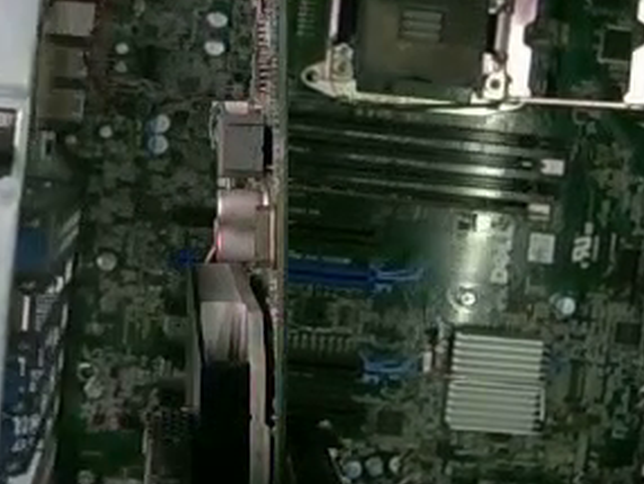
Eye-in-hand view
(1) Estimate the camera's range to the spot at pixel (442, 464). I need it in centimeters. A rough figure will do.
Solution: 43 centimeters
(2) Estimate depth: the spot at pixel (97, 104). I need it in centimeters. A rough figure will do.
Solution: 38 centimeters
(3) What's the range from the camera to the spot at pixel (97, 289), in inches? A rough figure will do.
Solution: 16 inches
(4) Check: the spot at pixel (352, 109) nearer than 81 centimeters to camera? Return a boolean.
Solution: true
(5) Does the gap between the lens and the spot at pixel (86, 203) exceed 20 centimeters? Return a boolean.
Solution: true
